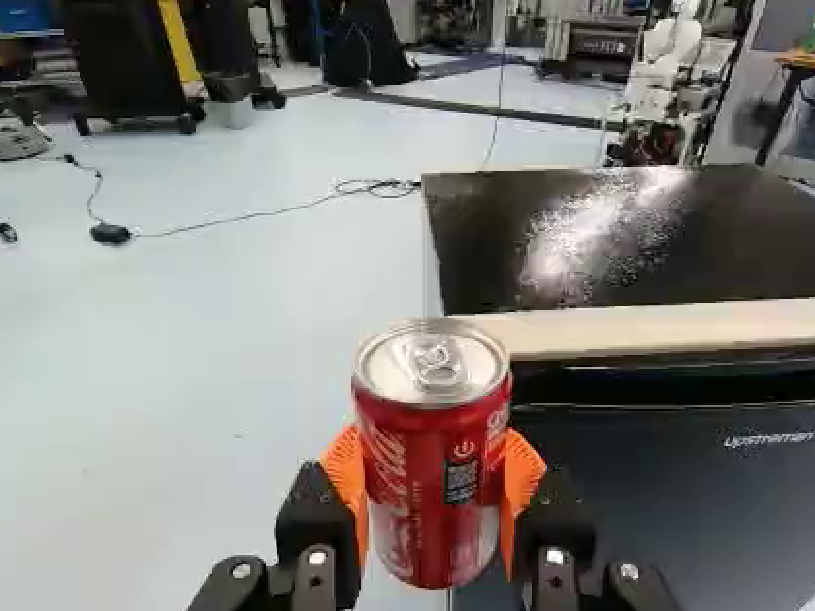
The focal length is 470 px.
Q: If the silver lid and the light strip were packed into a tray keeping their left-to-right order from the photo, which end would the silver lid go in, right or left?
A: left
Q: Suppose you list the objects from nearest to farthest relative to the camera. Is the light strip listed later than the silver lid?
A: yes
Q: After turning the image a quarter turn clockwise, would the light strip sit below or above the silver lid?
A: below
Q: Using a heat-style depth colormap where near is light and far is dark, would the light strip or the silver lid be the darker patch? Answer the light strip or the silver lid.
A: the light strip
